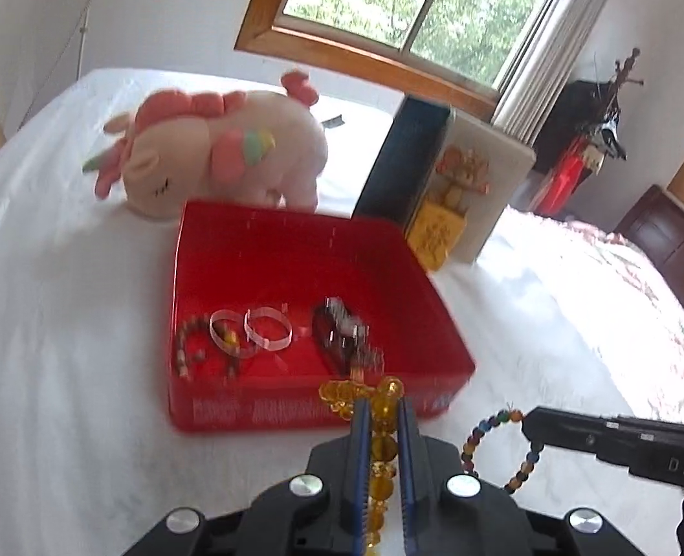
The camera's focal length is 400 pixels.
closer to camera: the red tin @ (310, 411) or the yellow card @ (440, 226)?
Looks like the red tin.
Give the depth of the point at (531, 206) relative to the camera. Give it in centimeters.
The depth is 234.7 centimeters.
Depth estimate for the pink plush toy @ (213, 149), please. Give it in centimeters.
I'd say 41.7 centimeters.
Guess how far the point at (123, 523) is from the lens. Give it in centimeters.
Its depth is about 20.0 centimeters.
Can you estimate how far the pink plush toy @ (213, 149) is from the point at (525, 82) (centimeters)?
About 208.1 centimeters, straight-line.
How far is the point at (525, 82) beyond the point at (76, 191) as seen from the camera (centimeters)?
141.5 centimeters, approximately.
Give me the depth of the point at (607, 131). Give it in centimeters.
Somewhere near 193.0 centimeters.
